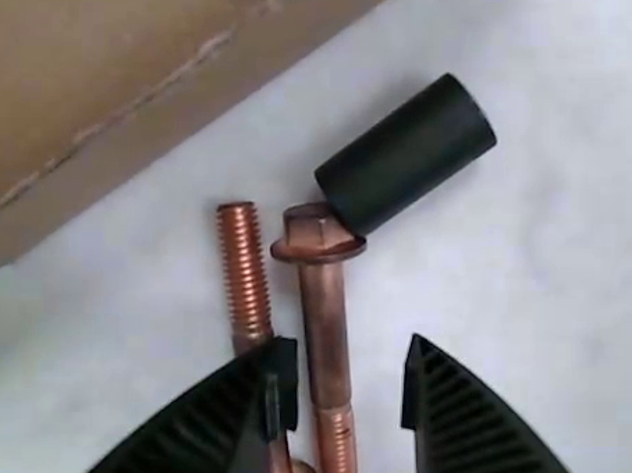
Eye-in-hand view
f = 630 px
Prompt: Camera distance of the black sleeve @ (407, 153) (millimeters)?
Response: Approximately 129 millimeters.

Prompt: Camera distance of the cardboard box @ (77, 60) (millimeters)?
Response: Approximately 151 millimeters.

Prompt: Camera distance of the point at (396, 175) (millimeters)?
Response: Approximately 130 millimeters.

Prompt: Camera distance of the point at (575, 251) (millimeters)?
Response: Approximately 145 millimeters.

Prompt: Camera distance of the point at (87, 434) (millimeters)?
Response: Approximately 164 millimeters.

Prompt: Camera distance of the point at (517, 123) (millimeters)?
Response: Approximately 143 millimeters.

